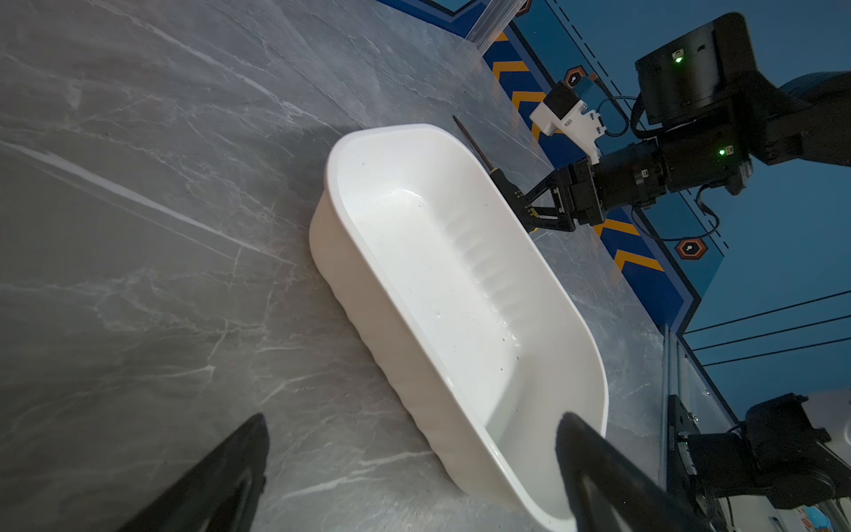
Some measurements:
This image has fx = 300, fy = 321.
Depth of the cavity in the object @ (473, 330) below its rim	64 mm
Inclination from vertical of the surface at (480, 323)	89°
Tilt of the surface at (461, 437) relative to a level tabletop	81°
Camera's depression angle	43°
